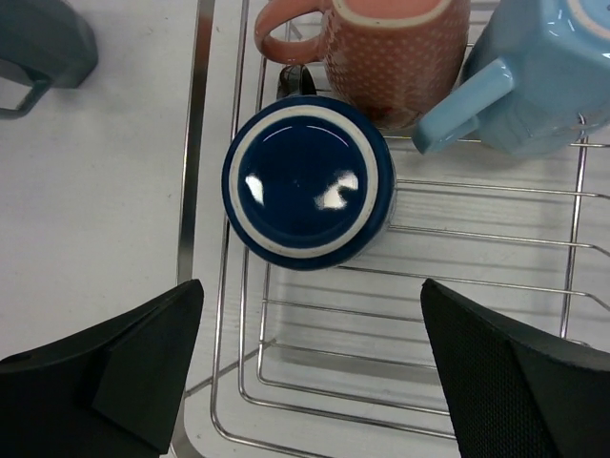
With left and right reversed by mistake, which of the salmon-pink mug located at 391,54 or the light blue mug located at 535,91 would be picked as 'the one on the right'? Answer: the salmon-pink mug
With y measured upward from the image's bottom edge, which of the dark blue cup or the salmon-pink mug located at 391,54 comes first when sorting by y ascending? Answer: the dark blue cup
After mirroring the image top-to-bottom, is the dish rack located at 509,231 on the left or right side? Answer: right
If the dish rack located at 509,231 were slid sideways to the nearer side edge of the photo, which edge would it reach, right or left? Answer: right
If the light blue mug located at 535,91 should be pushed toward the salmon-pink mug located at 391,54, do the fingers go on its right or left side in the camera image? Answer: right
